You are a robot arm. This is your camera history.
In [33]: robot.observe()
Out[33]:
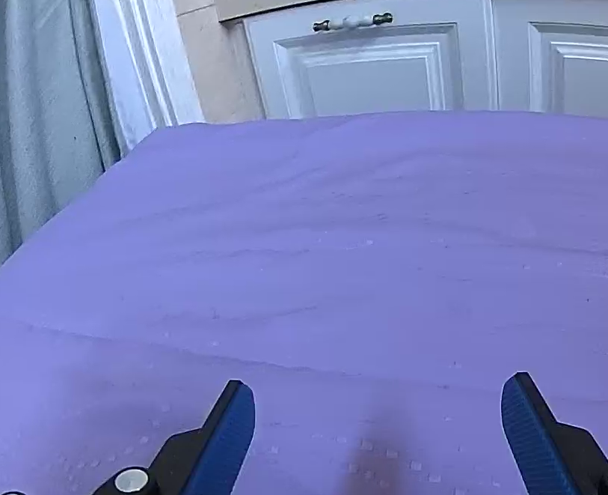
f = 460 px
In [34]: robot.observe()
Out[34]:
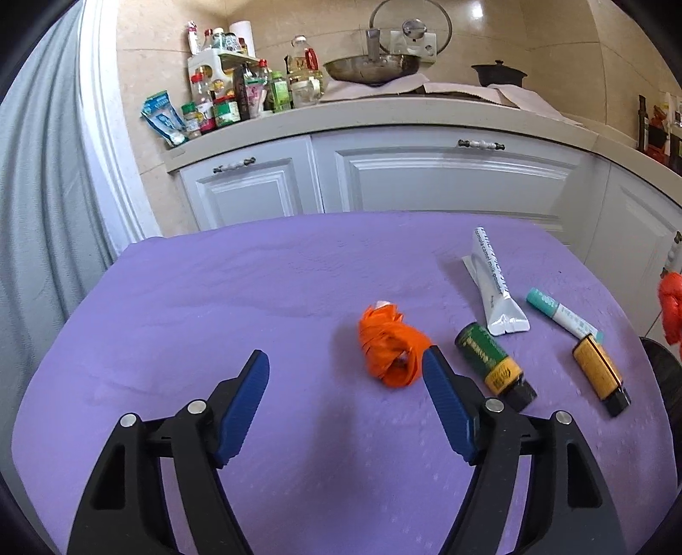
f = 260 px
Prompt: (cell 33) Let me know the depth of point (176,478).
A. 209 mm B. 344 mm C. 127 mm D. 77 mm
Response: D

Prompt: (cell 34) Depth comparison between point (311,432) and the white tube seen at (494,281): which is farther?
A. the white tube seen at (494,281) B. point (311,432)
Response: A

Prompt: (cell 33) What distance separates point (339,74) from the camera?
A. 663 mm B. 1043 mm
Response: A

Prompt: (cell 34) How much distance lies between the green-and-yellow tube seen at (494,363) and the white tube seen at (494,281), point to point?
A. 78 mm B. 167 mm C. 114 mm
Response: A

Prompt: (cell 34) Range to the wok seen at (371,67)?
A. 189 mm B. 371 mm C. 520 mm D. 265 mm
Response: C

